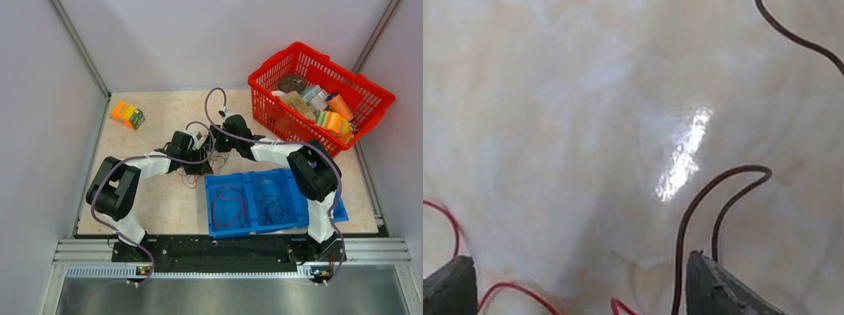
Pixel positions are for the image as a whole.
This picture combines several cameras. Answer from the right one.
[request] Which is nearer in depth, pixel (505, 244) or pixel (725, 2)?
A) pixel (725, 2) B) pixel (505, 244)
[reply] A)
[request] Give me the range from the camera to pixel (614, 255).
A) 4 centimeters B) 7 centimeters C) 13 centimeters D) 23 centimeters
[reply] D)
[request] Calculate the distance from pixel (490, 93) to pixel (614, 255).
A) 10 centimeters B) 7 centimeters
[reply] A)
